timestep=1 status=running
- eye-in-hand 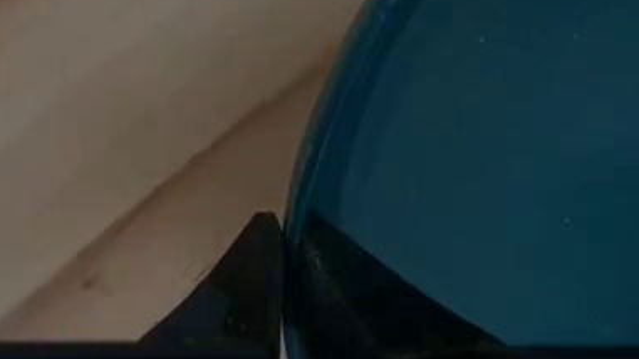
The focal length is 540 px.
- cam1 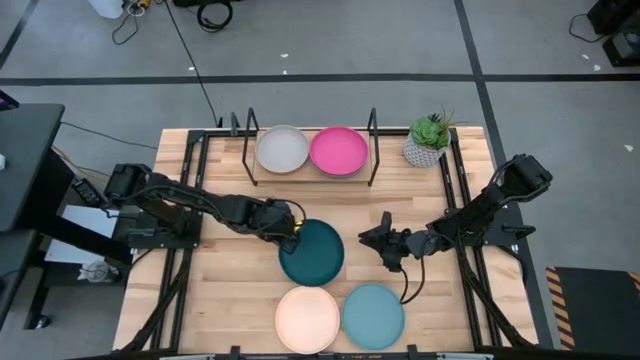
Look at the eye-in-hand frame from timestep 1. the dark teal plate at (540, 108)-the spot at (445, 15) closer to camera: the spot at (445, 15)
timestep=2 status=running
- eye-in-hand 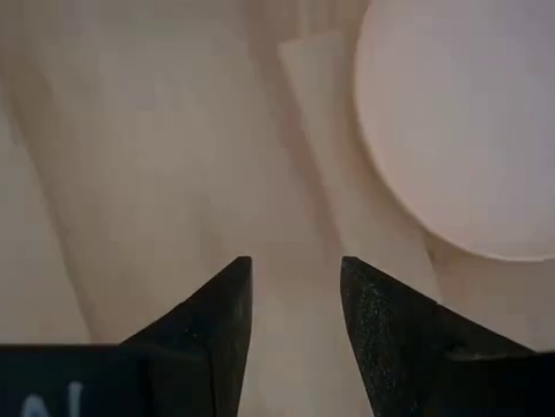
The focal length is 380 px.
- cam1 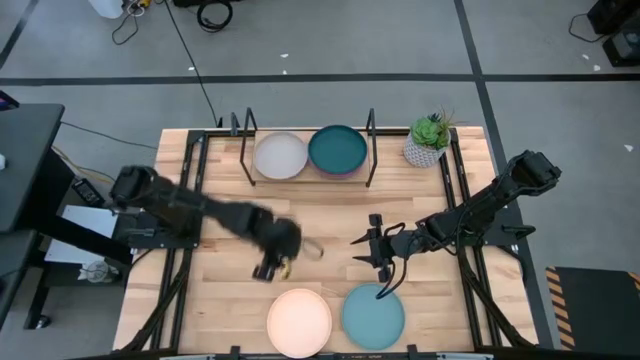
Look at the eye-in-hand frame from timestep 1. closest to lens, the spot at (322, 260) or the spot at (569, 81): the spot at (322, 260)
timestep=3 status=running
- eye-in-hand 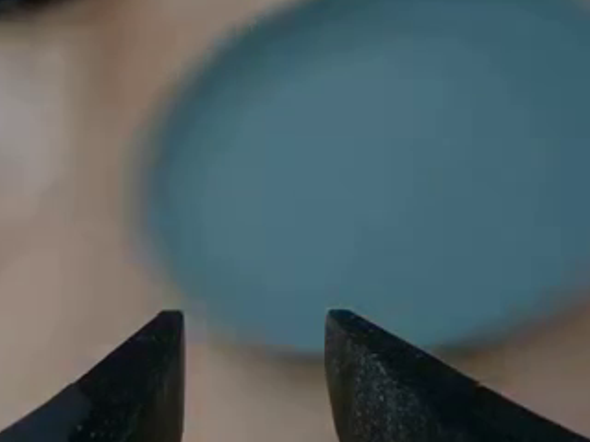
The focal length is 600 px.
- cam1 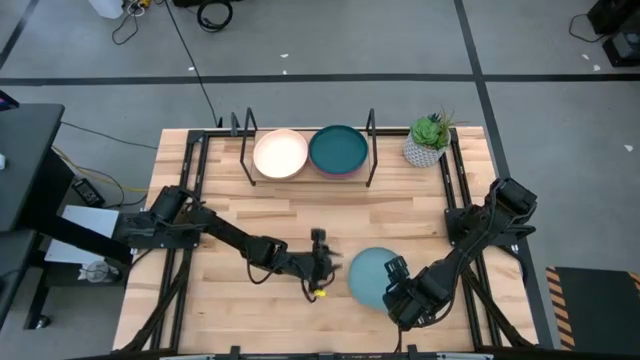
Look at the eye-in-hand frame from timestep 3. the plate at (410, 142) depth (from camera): 10 in
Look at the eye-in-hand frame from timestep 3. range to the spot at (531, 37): 10 in
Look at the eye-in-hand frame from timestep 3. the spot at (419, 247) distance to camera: 8 in
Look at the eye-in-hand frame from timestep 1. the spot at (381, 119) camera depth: 4 in
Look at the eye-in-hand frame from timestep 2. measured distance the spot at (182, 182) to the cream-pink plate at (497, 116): 7 in
